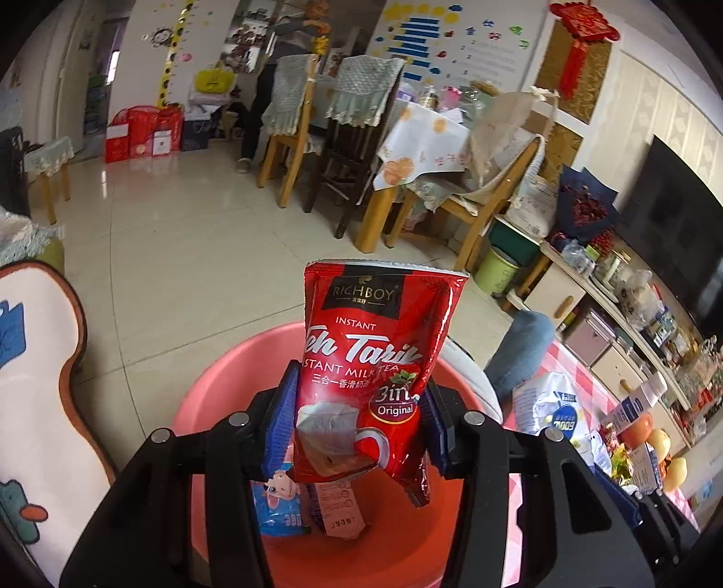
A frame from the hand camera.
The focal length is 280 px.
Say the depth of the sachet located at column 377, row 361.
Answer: 3.8 in
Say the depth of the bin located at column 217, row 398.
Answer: 6.1 in
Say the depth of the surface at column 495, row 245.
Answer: 56.2 in
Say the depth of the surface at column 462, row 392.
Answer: 8.1 in
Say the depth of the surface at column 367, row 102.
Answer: 37.8 in
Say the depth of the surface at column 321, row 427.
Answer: 3.6 in
